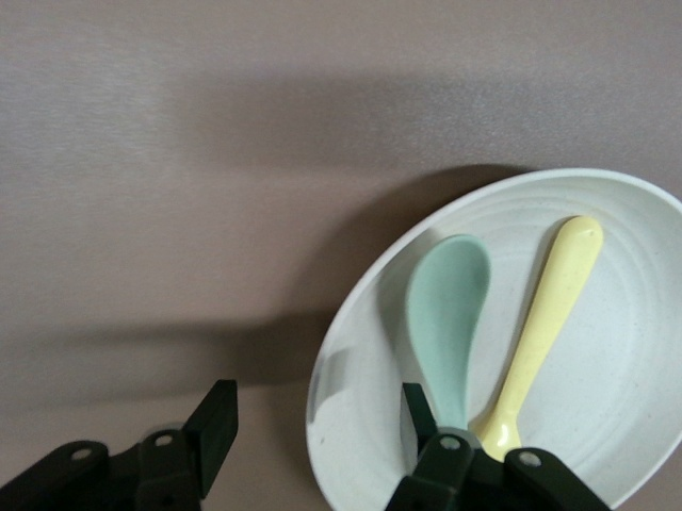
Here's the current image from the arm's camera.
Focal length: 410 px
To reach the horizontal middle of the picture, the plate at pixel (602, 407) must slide left.
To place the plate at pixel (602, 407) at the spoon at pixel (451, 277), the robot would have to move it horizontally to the left in the image.
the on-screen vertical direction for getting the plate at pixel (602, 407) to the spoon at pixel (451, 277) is up
